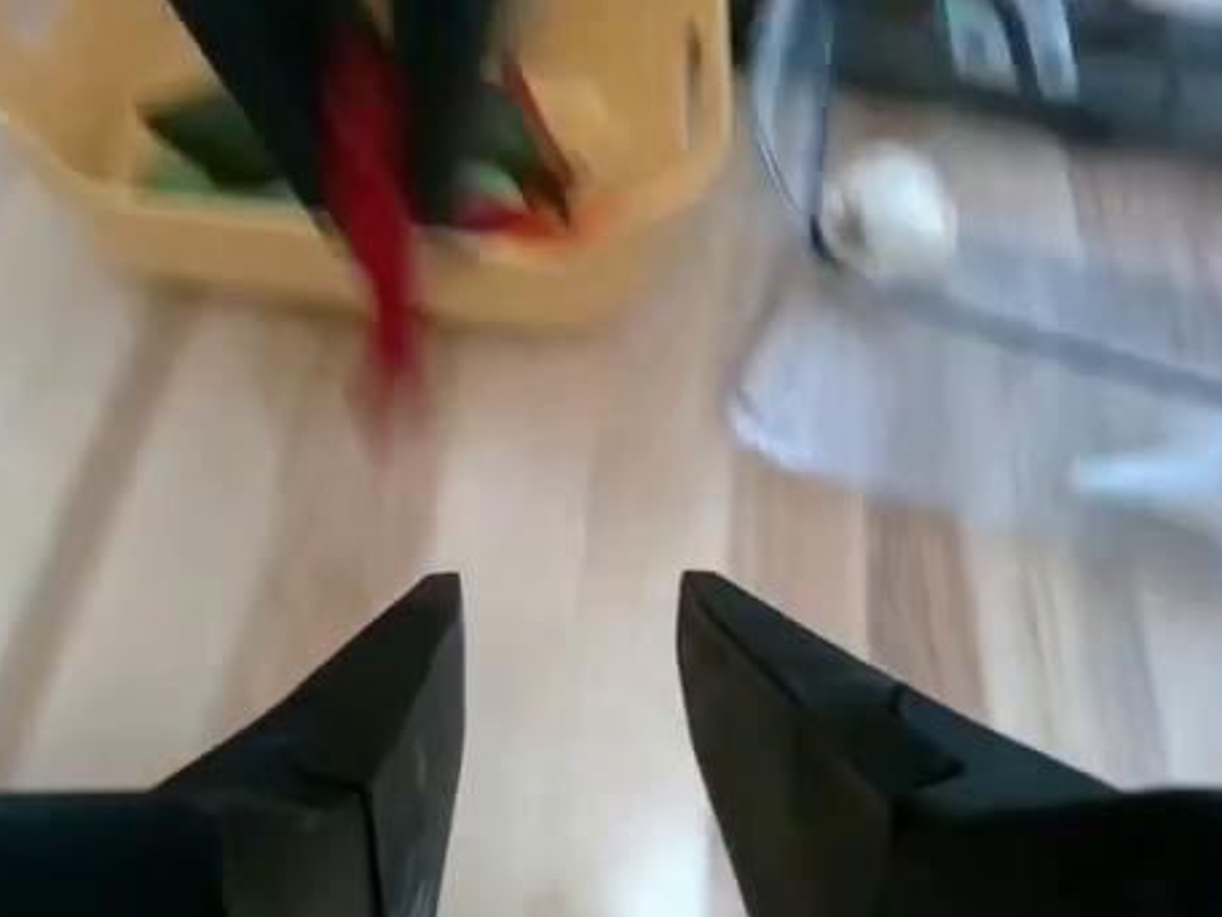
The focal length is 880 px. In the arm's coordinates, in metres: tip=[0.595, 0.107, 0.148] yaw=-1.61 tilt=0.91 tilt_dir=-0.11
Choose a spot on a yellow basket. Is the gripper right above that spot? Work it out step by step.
Yellow basket: at (71, 46)
Where the gripper would land: (486, 813)
Error right in the image ≈ -0.139 m
Error up in the image ≈ 0.216 m
Image right, in the arm's axes = (cos(yaw), sin(yaw)) = (cos(-1.61), sin(-1.61)) = (-0.039, -0.999)
Image up, in the arm's axes = (-sin(yaw), cos(yaw)) = (0.999, -0.039)
Move = error right · image right + error up · image up = -0.139 · (-0.039, -0.999) + 0.216 · (0.999, -0.039) = (0.221, 0.130) m
Goal = tip + move = (0.595, 0.107) + (0.221, 0.130) = (0.816, 0.237) m
Distance to move = √(0.221² + 0.130²) = 0.256 m
Lined up (within 0.02 m)? 0.256 ≥ 0.02, so no
